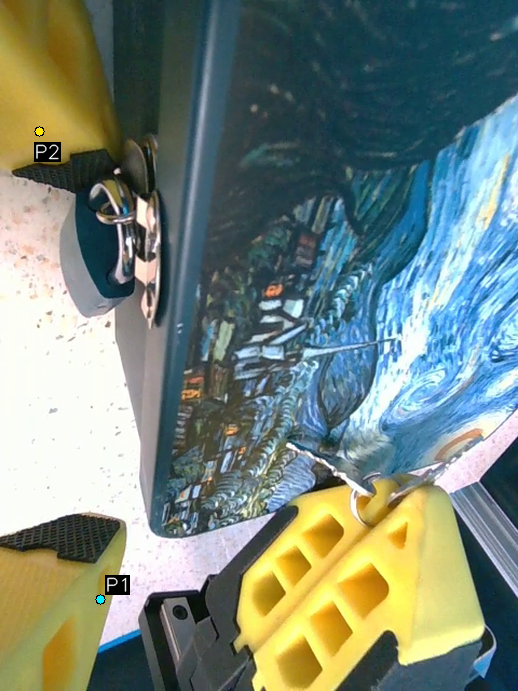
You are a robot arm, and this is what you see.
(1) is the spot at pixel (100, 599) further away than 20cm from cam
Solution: No
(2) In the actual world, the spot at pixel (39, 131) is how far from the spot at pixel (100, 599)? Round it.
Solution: Approx. 8cm
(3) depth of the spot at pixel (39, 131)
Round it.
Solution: Approx. 7cm
